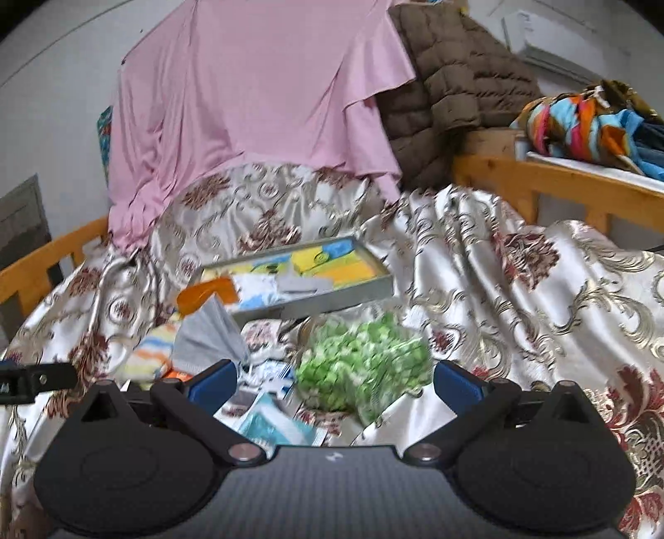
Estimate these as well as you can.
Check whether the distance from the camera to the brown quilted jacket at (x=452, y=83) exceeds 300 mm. yes
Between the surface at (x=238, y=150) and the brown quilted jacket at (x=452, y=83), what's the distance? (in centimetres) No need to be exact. 75 cm
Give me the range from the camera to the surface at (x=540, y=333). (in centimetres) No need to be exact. 28 cm
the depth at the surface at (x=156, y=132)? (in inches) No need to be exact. 39 in
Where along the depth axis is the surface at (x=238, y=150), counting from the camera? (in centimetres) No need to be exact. 99 cm
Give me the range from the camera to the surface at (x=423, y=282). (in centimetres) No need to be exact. 45 cm
